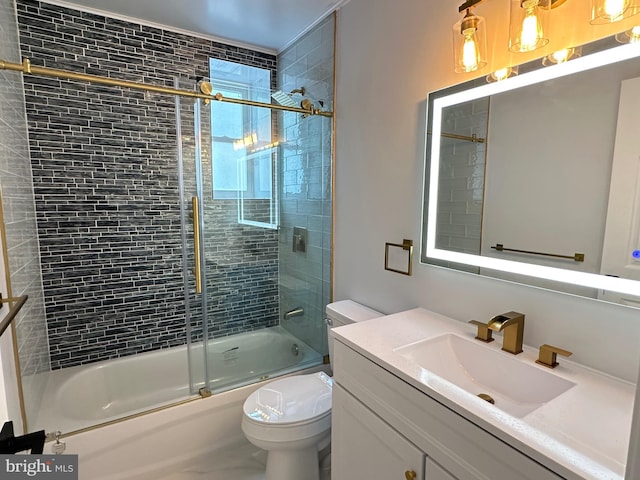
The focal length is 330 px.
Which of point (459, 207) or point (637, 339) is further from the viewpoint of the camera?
point (459, 207)

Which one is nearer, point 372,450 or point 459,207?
point 372,450

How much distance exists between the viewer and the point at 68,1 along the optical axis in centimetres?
212

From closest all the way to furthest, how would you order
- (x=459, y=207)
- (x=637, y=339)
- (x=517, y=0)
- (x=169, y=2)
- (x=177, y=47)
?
(x=637, y=339) < (x=517, y=0) < (x=459, y=207) < (x=169, y=2) < (x=177, y=47)

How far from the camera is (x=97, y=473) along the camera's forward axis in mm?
1760

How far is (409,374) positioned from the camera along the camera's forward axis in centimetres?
100

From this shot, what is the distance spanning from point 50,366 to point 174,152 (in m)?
1.74

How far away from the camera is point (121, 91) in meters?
2.34

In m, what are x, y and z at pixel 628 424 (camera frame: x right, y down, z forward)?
(0.75, 0.45, 0.80)

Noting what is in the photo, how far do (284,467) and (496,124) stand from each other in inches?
73.6

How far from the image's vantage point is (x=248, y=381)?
86.8 inches

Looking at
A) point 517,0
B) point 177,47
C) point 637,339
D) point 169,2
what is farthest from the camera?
point 177,47

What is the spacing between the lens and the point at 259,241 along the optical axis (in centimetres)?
271

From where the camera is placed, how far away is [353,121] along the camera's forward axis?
2.07 meters

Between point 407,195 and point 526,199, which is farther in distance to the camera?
point 407,195

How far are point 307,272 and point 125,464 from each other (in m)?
1.59

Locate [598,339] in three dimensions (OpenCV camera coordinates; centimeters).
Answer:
(87, 31, 104)

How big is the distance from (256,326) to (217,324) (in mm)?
366

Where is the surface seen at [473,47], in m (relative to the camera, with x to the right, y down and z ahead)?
(0.59, -0.74, 1.27)

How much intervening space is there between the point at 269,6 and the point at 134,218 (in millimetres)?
1744

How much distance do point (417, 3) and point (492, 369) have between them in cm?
163

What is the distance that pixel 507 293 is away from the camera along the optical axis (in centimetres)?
128

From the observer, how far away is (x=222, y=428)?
2062mm
